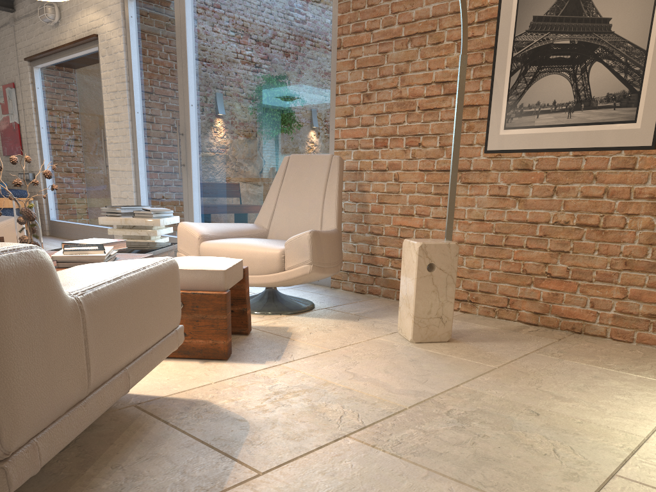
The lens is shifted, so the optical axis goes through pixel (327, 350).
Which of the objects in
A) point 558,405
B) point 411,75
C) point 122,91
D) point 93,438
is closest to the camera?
point 93,438

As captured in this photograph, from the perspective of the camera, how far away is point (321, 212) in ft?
12.4

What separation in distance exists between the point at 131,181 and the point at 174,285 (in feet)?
15.9

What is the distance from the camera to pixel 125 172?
20.4 feet

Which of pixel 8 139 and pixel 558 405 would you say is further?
pixel 8 139

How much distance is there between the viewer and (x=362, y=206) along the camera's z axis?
4.06m

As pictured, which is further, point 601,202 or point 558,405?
point 601,202

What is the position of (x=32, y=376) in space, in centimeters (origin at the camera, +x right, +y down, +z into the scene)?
(-57, 5, 109)

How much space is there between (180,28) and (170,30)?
0.89 feet

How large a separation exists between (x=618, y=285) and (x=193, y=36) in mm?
4344

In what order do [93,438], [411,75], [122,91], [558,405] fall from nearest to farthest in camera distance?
1. [93,438]
2. [558,405]
3. [411,75]
4. [122,91]

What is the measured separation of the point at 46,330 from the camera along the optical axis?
3.70 ft

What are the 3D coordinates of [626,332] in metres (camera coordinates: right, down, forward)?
(1.60, -0.10, 3.01)

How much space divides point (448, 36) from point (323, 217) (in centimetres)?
132

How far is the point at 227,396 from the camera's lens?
2109 mm

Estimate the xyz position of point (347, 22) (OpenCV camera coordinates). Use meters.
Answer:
(0.13, -2.26, 3.85)

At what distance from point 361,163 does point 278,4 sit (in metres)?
1.56

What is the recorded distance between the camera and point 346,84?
3948 mm

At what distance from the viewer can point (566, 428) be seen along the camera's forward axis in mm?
1899

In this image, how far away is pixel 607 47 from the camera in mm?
2798

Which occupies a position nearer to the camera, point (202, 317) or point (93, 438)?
point (93, 438)

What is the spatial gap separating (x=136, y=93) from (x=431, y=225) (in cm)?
397

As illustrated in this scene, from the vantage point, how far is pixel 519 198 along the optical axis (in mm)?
3262
